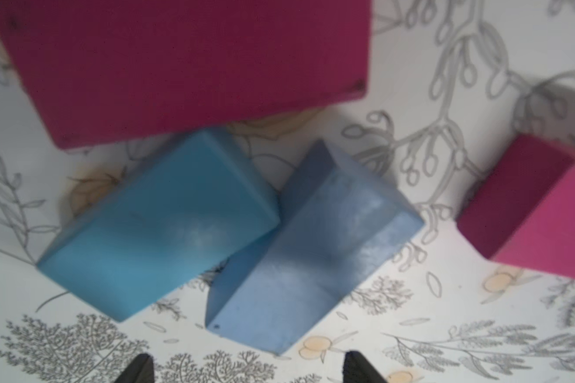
The left/right displacement of the blue block at (x=194, y=206) relative to the tool tip is 1.1 cm to the left.
Getting the TCP in line with the pink block at (x=561, y=213) takes 7.3 cm to the right and 5.5 cm up.
To point right at the blue block at (x=194, y=206), the image-frame shift for the gripper is up.
